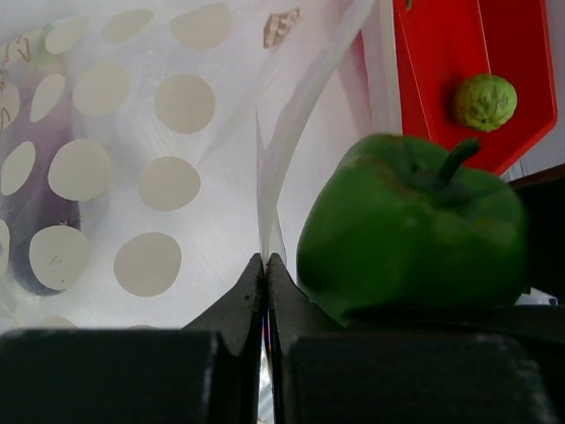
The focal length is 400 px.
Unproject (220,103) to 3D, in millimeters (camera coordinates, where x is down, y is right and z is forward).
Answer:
(-94, -54, 345)

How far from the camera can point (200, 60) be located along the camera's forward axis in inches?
13.06

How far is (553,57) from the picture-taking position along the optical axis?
57.1cm

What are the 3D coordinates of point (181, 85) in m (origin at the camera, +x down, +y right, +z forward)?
(-0.104, -0.083, 0.322)

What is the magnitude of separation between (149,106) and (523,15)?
0.519m

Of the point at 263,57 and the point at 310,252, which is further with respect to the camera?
the point at 263,57

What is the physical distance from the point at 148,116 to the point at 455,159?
0.817 ft

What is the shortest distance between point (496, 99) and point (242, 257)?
364 mm

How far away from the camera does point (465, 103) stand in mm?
509

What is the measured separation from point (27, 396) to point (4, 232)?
0.282 metres

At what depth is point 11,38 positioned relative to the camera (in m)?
0.255

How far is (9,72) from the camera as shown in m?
0.254

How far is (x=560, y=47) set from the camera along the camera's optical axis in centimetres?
55.9

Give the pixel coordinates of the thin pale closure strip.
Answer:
(281, 161)

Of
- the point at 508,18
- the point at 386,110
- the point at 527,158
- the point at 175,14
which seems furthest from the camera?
the point at 527,158

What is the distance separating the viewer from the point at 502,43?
56.9 cm

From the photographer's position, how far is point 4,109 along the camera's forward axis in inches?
9.97

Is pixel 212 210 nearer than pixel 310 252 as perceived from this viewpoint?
No
